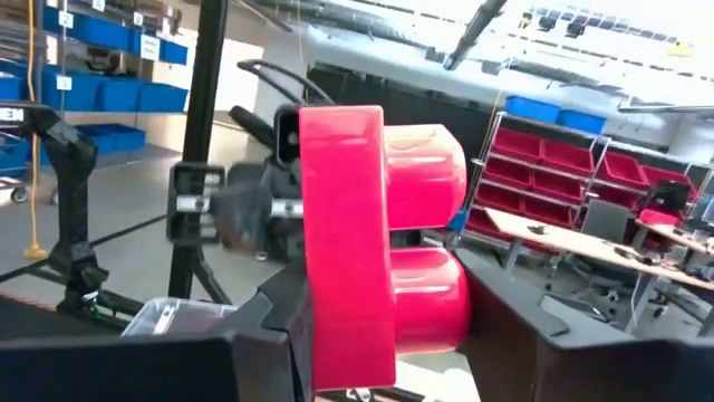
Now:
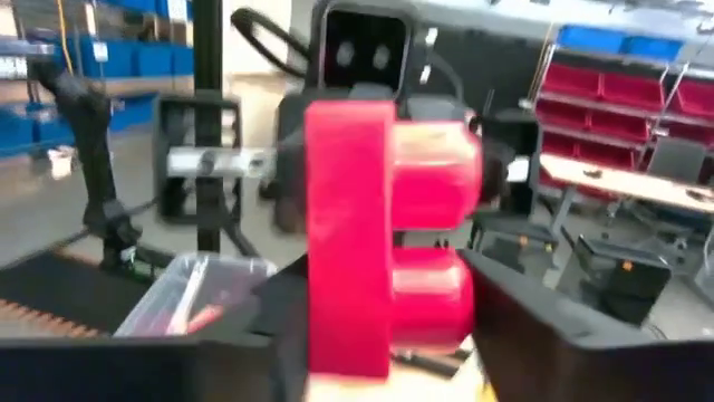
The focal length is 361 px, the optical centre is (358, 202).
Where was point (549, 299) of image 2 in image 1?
on the gripper
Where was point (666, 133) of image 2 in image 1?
[597, 195]
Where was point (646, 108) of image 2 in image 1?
[579, 173]
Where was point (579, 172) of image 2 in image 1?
[524, 227]
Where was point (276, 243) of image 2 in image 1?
[232, 287]
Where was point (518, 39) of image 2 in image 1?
[471, 103]
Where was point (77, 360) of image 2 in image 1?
on the gripper
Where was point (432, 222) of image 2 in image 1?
moved
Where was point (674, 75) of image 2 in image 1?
[601, 145]
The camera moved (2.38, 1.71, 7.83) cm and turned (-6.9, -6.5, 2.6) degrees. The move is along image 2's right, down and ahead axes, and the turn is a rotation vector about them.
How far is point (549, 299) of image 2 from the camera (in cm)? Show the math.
In image 1: it moves with the camera, so can't triangulate
Depth ≈ 7.4 cm
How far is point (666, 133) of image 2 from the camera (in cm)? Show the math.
In image 1: (597, 195)
Lens distortion: small
Without the rotation = (597, 195) rotated by (6.9, 6.5, -2.6) degrees = (663, 136)
Shift in x = 663 − 666 = -3 px, too small to triangulate
Depth ≈ 387.0 cm
